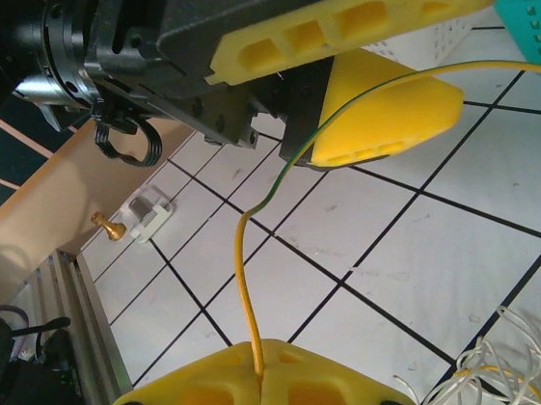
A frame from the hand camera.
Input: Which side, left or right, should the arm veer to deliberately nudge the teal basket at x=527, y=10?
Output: Right
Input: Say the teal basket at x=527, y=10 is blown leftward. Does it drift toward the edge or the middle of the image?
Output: The middle
